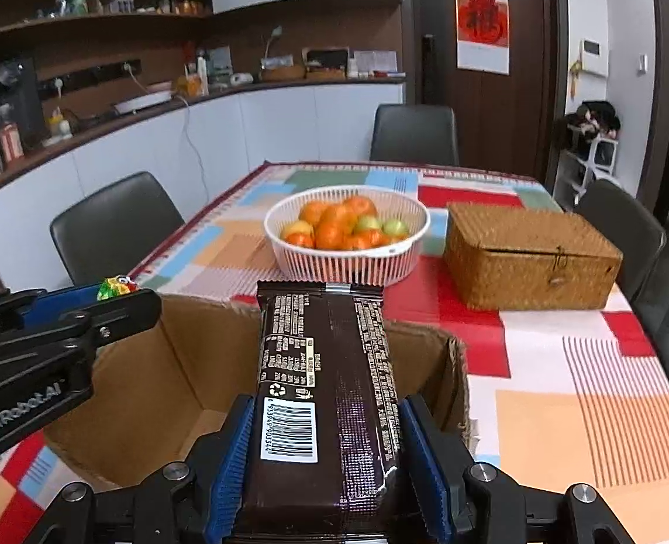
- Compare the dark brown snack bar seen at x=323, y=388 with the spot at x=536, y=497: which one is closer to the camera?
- The spot at x=536, y=497.
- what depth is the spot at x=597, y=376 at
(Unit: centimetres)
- 33.5 centimetres.
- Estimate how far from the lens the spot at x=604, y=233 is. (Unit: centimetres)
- 60.7 centimetres.
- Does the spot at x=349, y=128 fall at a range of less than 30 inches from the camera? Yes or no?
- No.
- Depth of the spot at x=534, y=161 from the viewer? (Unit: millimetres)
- 2040 millimetres.
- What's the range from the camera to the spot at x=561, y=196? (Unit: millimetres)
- 1844 millimetres.
